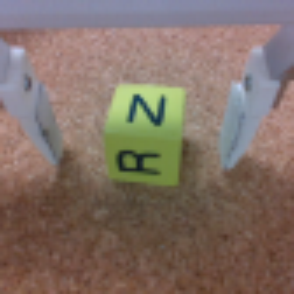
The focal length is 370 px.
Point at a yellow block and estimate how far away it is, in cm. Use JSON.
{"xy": [145, 134], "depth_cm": 15.7}
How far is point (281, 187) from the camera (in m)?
0.177
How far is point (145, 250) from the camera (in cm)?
15.5
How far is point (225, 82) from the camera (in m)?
0.235
